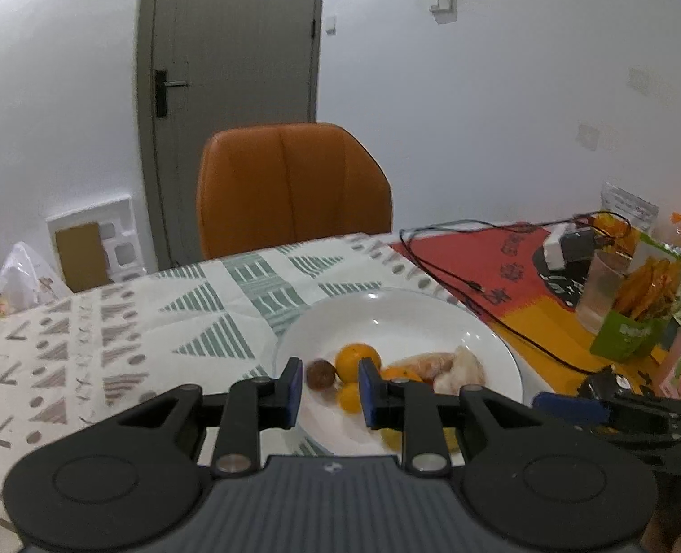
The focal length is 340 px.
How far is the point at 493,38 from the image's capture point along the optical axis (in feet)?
2.202

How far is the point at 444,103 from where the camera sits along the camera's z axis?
3.001 feet

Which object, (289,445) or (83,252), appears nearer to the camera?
(289,445)

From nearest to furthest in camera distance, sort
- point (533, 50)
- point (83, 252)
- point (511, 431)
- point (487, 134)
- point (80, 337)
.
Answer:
point (511, 431), point (80, 337), point (533, 50), point (487, 134), point (83, 252)

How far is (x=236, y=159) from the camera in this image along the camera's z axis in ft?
2.072

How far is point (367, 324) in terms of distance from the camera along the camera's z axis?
0.323 metres

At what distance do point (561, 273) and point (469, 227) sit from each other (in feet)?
0.712

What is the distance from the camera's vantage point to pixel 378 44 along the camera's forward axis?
106.3cm

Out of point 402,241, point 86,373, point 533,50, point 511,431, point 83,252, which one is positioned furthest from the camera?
point 83,252

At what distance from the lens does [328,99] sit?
146.6cm

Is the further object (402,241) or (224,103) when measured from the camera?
(224,103)

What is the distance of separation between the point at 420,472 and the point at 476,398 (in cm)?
4.0

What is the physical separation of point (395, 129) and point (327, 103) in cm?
53.1

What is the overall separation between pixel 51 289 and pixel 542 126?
1.838m

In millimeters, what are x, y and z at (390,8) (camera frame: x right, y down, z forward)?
(195, -1004, 939)

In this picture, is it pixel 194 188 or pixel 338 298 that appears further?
pixel 194 188

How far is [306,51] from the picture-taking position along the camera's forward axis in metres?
1.398

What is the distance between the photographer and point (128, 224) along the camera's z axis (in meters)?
1.341

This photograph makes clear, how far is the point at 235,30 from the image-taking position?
46.46 inches

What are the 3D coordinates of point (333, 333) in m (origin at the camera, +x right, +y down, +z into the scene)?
(-0.007, 0.053, 0.306)

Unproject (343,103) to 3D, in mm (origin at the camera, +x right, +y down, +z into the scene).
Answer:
(16, -789, 1380)

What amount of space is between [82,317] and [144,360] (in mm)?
145

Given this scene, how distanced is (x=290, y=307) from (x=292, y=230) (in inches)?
17.05
